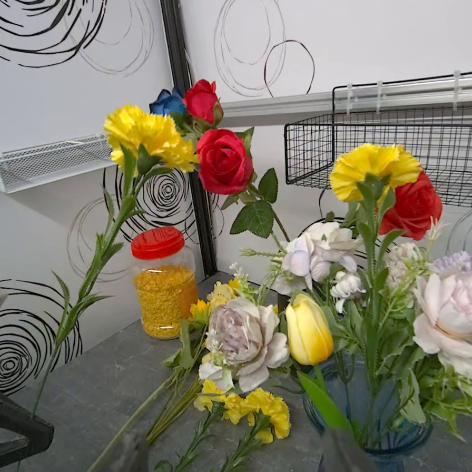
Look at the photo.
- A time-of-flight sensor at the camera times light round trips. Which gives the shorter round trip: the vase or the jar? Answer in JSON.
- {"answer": "the vase"}
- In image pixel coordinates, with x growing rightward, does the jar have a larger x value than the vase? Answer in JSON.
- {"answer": "no"}
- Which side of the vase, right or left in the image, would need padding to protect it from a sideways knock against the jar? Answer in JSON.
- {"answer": "left"}
